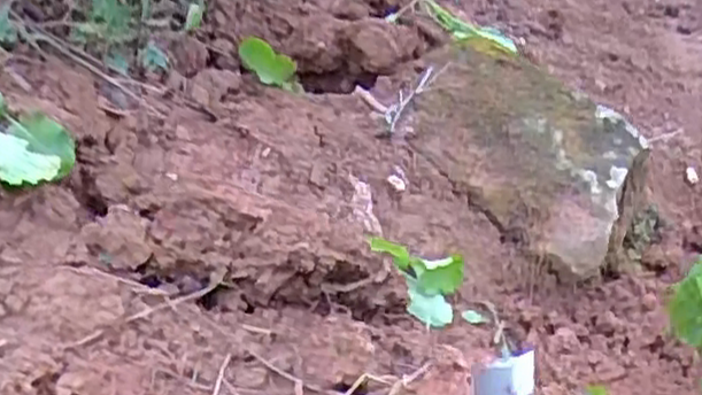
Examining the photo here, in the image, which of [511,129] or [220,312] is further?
[511,129]

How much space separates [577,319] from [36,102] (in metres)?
0.63

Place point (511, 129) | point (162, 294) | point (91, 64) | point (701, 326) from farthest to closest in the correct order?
point (511, 129) → point (91, 64) → point (701, 326) → point (162, 294)

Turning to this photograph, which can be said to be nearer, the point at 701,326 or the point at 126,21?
the point at 701,326

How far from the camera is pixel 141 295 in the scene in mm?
762

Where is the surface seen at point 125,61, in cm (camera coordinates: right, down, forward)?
(-26.3, -15.9, 104.2)

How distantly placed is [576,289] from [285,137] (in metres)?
0.40

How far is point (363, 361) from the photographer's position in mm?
751

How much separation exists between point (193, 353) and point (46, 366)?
0.379ft

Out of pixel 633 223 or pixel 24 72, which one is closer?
pixel 24 72

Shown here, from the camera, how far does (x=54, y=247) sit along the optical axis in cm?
76.8

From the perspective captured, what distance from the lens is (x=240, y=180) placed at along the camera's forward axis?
97.9 centimetres

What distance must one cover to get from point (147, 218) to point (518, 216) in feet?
1.45

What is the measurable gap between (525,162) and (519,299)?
17.6 centimetres

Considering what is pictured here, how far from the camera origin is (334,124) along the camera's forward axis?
3.457 ft

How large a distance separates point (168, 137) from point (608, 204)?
523 mm

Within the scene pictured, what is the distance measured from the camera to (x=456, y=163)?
107.9 cm

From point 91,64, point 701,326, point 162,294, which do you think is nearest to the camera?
point 162,294

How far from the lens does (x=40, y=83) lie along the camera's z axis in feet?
2.98

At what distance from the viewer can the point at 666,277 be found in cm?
117.7

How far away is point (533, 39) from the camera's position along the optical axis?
1714 millimetres

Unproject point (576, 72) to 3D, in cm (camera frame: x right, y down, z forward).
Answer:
(44.9, -24.9, 170.4)

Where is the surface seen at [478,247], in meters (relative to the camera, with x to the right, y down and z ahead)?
(0.152, 0.059, 1.020)
